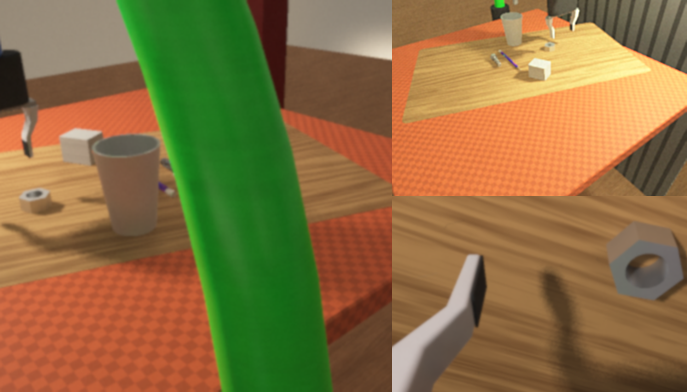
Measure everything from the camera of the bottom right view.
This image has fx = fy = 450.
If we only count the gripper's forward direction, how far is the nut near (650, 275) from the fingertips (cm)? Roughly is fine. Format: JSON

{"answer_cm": 5}

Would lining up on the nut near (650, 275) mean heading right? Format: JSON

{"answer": true}

